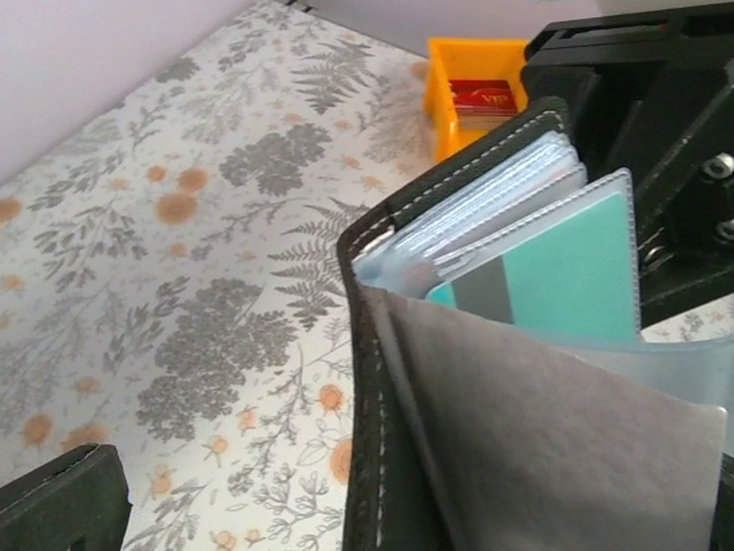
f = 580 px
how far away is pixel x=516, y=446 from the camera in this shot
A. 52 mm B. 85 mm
B.
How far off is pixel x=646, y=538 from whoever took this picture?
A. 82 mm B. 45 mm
A.
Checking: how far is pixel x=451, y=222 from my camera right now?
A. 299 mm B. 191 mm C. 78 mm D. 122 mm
D.
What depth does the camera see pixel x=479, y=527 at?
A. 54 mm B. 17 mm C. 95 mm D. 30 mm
C.
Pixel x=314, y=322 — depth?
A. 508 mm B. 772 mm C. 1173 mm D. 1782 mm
A.
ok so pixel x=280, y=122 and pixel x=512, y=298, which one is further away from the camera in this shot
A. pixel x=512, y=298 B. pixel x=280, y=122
B.
